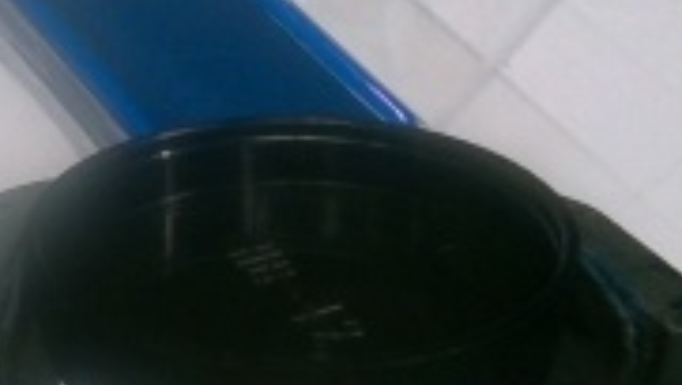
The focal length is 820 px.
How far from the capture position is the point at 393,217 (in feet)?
0.30

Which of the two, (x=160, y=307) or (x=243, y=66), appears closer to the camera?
(x=160, y=307)

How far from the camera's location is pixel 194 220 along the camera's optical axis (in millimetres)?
89

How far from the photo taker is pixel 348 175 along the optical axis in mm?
93

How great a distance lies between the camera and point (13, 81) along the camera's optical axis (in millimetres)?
230

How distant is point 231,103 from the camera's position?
235 mm

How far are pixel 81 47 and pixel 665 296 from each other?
0.19 metres

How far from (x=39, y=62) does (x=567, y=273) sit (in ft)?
0.63

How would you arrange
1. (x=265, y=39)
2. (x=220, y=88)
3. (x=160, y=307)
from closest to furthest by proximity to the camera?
(x=160, y=307) → (x=220, y=88) → (x=265, y=39)

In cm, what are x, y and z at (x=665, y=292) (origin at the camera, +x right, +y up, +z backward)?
(2.8, -0.9, -7.6)

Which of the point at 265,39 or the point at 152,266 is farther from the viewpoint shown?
the point at 265,39

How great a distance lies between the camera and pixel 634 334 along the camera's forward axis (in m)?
0.07

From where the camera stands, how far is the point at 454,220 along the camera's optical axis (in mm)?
90

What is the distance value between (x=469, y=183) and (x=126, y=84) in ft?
0.51

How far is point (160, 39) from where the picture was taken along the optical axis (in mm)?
242

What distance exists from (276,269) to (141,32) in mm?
172

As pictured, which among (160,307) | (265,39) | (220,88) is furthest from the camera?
(265,39)

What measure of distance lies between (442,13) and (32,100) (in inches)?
4.92

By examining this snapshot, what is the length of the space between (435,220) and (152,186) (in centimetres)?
3.1

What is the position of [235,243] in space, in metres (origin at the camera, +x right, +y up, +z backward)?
(-0.012, -0.006, -0.089)

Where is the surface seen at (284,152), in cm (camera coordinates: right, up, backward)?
(-0.7, 0.4, -9.2)

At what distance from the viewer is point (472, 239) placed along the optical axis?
3.52 inches

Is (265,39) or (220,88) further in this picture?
(265,39)
